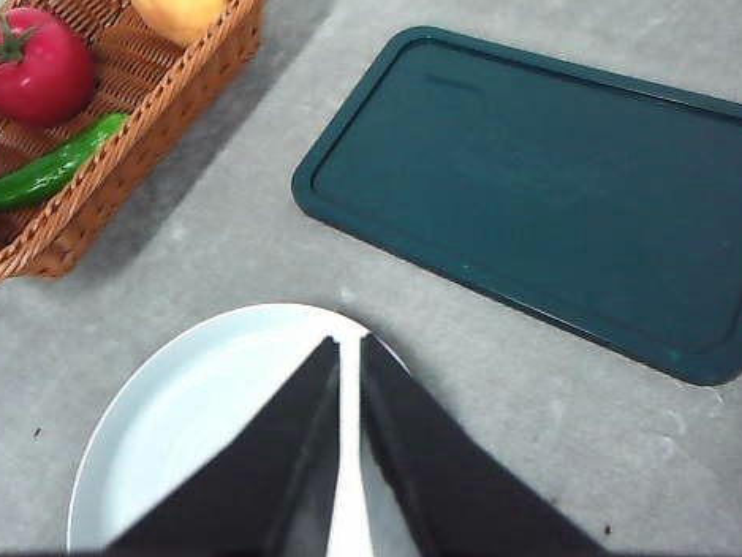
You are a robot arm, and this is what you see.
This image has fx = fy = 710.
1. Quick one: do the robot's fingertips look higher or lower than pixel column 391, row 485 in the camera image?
Higher.
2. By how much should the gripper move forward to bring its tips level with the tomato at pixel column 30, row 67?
Around 382 mm.
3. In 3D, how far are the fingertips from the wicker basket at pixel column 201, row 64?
Around 360 mm.
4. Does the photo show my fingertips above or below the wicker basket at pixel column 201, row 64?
Below.
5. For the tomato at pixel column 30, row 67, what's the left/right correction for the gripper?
Left by 215 mm.
